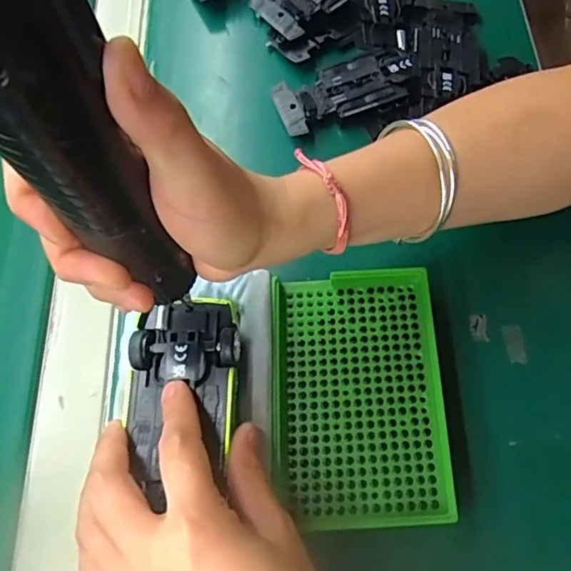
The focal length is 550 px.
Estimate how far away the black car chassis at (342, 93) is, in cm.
39.4
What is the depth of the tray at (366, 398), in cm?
29.9
